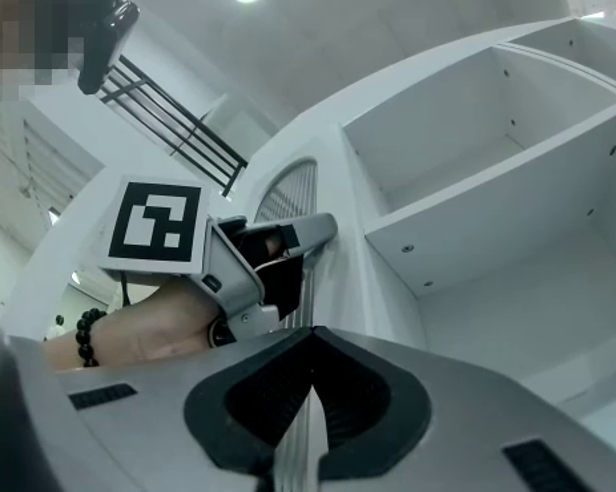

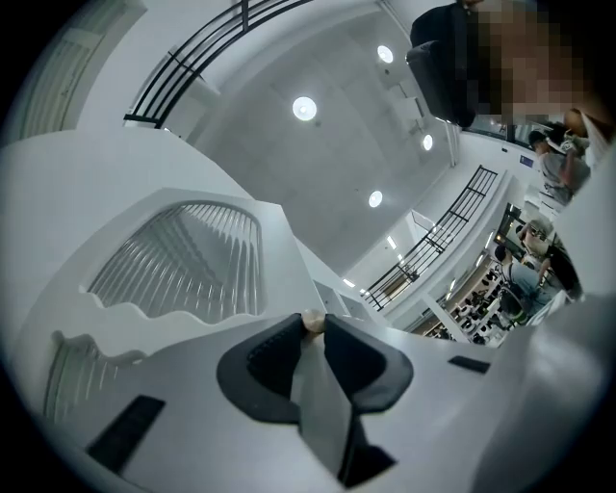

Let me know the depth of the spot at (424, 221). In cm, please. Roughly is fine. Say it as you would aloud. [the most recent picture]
Four hundred ninety-eight centimetres.
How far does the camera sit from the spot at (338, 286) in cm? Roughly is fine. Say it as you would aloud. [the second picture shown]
One hundred sixty-three centimetres.
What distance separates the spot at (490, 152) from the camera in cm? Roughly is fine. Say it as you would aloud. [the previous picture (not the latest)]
Thirty-seven centimetres.
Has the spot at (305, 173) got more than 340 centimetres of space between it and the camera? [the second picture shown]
Yes.
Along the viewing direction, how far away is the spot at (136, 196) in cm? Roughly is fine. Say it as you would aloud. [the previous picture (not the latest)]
Ten centimetres.
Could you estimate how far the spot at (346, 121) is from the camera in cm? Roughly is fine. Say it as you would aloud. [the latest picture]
Three hundred fifty-seven centimetres.
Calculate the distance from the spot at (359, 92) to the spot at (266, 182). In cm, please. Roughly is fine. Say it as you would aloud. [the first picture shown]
One hundred twenty-seven centimetres.
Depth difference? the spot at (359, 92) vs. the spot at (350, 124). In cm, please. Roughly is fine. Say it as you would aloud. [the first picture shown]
Seventy-nine centimetres.
